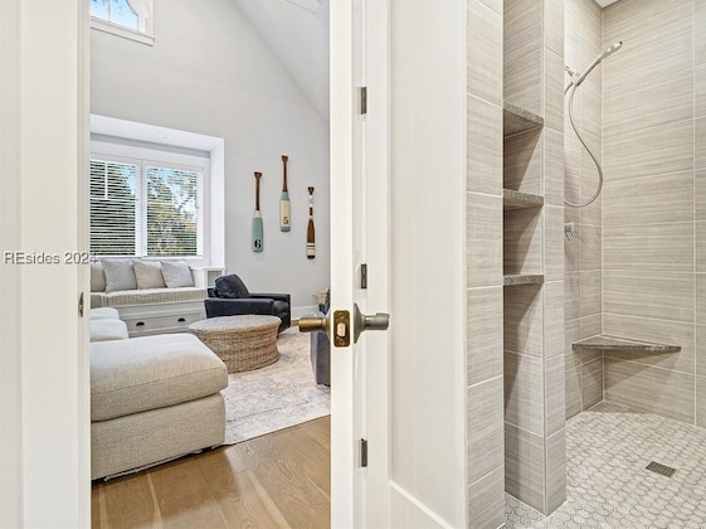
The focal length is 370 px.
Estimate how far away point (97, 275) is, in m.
4.40
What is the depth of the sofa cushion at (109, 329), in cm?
254.9
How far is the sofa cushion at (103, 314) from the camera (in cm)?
329.3
